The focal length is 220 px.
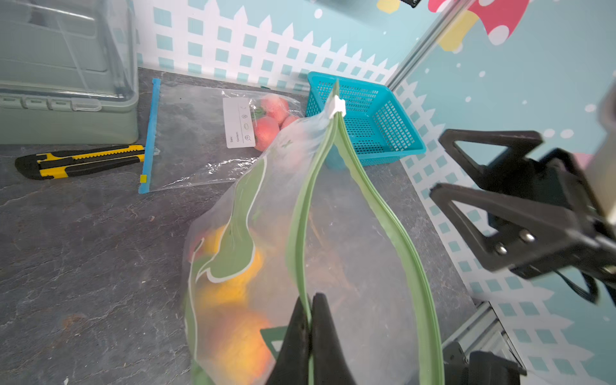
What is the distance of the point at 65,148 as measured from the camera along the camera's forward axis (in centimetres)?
33.2

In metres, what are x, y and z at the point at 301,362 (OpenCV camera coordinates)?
(-0.003, 0.048, 0.062)

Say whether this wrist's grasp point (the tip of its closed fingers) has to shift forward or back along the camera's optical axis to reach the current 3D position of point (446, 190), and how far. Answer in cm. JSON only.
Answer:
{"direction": "forward", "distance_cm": 7.7}

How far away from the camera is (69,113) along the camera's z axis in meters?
0.279

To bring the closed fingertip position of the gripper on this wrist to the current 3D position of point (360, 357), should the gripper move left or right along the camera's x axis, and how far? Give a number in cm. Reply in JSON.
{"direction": "right", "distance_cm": 9.1}

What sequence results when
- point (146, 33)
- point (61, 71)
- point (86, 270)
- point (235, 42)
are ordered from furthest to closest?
point (235, 42) > point (146, 33) > point (86, 270) > point (61, 71)

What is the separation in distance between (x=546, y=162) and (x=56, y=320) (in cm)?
55.0

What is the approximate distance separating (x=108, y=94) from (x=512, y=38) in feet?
2.848

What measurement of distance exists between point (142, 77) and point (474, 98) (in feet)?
2.801

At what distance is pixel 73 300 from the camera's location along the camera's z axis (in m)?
0.271

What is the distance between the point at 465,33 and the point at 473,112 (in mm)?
223

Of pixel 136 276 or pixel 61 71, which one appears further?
pixel 136 276

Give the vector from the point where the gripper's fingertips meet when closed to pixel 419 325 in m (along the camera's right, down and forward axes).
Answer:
(0.062, 0.023, 0.027)

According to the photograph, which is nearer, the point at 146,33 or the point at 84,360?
the point at 84,360

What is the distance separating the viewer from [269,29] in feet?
1.743

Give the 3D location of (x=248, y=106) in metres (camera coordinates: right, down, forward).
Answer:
(-0.133, -0.161, 0.463)

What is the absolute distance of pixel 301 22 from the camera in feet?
1.786

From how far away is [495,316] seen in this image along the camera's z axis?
2.007 ft

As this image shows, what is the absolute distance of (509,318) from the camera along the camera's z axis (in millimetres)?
593

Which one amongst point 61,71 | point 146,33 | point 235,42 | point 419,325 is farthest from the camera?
point 235,42

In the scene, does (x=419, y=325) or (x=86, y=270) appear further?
(x=86, y=270)

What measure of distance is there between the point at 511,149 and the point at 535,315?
2.022 feet

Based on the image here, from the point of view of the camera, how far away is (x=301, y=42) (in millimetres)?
588

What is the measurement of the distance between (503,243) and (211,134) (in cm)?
49.4

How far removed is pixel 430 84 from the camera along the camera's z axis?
735mm

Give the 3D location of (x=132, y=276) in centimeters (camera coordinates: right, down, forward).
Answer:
(-25.3, 12.0, 30.5)

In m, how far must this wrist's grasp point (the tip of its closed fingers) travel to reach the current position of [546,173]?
0.237
